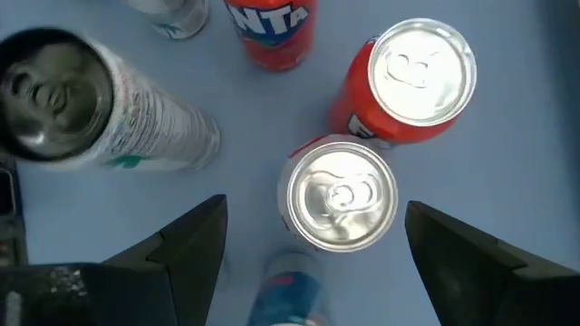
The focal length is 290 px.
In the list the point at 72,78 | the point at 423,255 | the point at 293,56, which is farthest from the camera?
the point at 293,56

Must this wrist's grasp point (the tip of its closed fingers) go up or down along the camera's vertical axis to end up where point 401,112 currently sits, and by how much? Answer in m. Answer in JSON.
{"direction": "up", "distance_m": 0.044}

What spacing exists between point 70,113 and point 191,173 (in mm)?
156

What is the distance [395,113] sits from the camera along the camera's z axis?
0.144m

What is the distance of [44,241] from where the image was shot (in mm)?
268

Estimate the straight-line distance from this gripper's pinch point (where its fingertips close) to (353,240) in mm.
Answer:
40

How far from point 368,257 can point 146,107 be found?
0.217 m

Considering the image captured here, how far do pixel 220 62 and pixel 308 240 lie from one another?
0.200 metres

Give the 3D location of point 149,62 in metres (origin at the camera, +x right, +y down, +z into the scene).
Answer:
(-0.133, -0.095, 0.273)

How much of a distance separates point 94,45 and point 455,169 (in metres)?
0.277

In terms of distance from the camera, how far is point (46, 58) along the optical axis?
0.114 metres

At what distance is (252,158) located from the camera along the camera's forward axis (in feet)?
0.879

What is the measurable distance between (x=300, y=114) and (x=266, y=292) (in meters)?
0.157

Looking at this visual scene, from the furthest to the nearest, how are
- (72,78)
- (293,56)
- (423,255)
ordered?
(293,56) > (72,78) > (423,255)

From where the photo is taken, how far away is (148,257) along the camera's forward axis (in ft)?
0.204

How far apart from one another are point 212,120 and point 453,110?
190 millimetres

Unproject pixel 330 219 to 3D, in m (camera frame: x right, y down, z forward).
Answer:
(0.018, 0.026, 0.141)

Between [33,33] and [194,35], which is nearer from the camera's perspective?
[33,33]

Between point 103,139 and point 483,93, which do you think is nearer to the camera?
point 103,139

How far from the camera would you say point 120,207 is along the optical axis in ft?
0.878

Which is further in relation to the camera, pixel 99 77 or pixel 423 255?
pixel 99 77

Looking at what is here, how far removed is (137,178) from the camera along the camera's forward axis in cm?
26.9

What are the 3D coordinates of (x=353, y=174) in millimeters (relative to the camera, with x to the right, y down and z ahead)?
(30, 5, 144)

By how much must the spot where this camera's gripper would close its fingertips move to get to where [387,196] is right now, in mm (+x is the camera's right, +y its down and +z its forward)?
(36, -3, 32)

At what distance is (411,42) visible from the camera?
0.146 meters

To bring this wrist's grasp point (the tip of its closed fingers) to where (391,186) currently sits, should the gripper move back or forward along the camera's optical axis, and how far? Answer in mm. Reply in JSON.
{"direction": "forward", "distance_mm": 32}

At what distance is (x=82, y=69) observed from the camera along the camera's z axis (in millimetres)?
114
